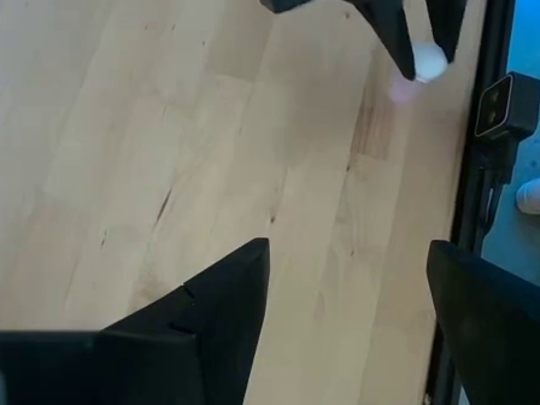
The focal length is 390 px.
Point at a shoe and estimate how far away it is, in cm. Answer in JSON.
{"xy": [536, 199], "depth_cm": 116.3}
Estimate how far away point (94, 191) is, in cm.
31.4
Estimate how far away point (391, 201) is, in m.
0.33
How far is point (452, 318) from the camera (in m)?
0.09
